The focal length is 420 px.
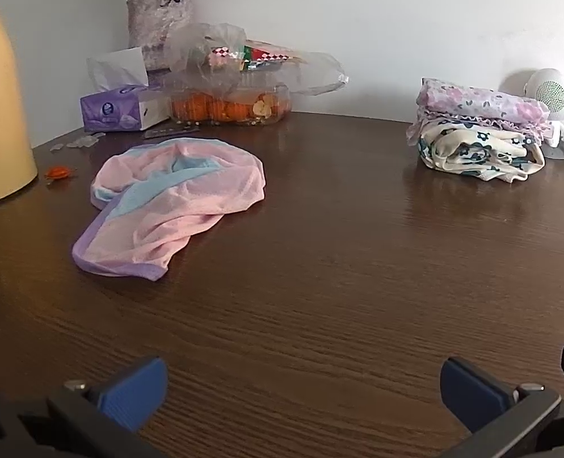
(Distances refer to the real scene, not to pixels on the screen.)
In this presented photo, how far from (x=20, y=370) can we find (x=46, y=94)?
3.560 feet

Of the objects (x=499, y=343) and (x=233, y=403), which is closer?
(x=233, y=403)

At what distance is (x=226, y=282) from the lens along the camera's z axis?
29.4 cm

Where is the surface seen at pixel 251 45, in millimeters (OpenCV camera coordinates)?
(-48, -275, 592)

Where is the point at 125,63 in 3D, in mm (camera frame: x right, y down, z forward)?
(-275, -290, 665)

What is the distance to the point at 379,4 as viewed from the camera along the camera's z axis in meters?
0.624

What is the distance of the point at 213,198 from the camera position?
14.85 inches

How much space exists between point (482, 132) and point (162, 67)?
0.520 metres

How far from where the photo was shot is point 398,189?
0.426 meters

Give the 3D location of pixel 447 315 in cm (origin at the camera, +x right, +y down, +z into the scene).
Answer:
(10.5, 5.4, 25.0)

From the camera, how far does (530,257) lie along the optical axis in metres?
0.303

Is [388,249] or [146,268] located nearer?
[146,268]

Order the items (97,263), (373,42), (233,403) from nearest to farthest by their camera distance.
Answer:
1. (233,403)
2. (97,263)
3. (373,42)

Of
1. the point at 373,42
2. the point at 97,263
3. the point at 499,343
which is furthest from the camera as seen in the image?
the point at 373,42

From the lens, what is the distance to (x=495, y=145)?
0.411m

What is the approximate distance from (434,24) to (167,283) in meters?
0.584

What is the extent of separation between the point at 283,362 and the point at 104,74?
66.4 centimetres

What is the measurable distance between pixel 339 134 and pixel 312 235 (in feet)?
1.005

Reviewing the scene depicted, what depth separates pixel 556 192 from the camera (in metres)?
0.422

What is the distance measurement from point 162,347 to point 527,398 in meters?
0.205

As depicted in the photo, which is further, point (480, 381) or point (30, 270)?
point (30, 270)

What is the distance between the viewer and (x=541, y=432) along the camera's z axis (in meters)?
0.070

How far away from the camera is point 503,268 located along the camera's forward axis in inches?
11.51
